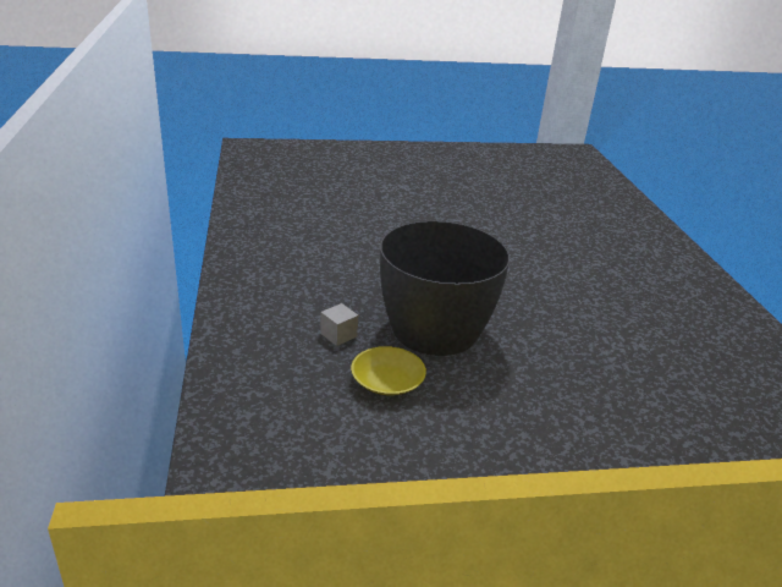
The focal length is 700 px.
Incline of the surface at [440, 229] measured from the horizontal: 88 deg
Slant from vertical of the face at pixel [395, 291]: 6 deg
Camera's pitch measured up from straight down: 58 deg
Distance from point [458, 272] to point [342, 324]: 217 millimetres
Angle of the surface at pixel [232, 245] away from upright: 90 deg
